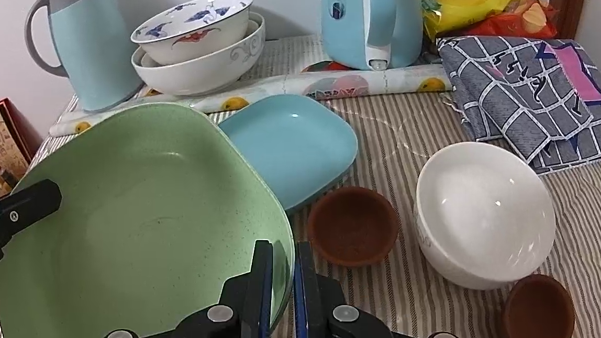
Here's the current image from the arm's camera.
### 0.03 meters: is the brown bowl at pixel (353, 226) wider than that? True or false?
true

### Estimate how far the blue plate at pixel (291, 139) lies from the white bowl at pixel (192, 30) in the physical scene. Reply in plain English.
The 3D distance between the white bowl at pixel (192, 30) and the blue plate at pixel (291, 139) comes to 0.170 meters.

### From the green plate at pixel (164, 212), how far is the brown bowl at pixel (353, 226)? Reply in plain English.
Straight-line distance, the green plate at pixel (164, 212) to the brown bowl at pixel (353, 226): 0.159 meters.

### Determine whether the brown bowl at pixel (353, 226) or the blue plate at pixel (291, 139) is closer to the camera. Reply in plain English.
Of the brown bowl at pixel (353, 226) and the blue plate at pixel (291, 139), the lower depth value goes to the brown bowl.

